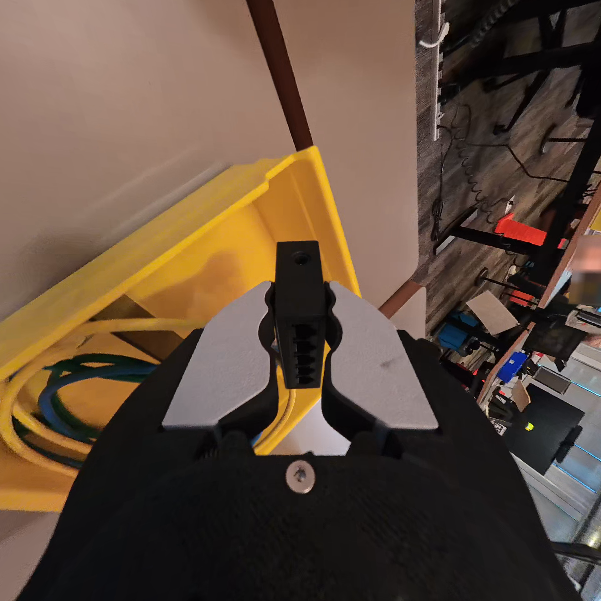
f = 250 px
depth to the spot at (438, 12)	1.062 meters
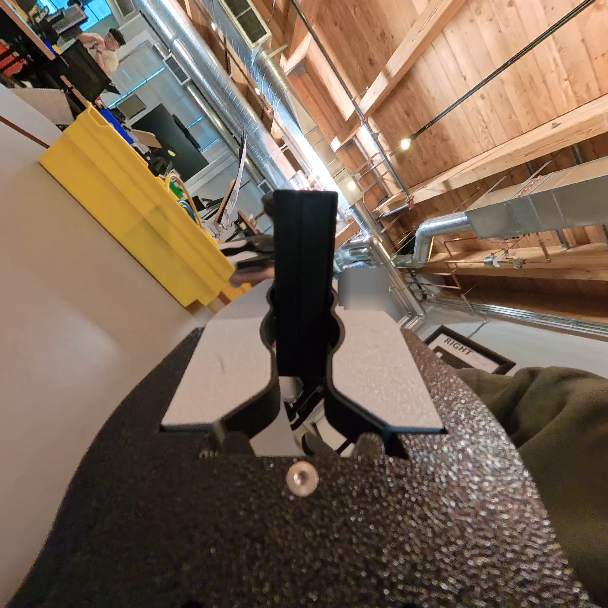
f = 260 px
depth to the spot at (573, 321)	2.522 meters
